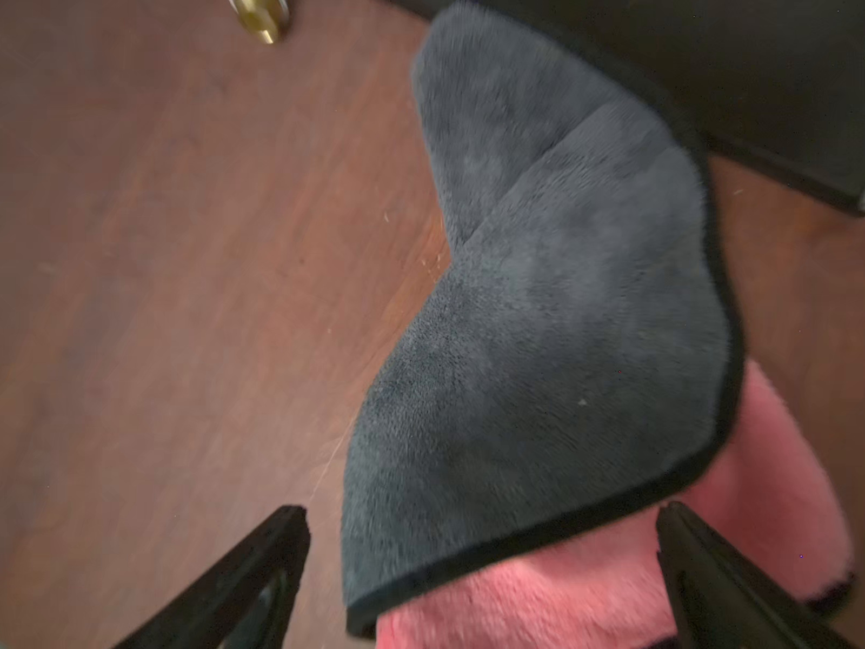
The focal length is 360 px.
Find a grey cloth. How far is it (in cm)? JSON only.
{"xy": [552, 397], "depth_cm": 14.0}
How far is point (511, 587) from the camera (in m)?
0.14
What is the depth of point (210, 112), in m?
0.20
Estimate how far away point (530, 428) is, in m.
0.14
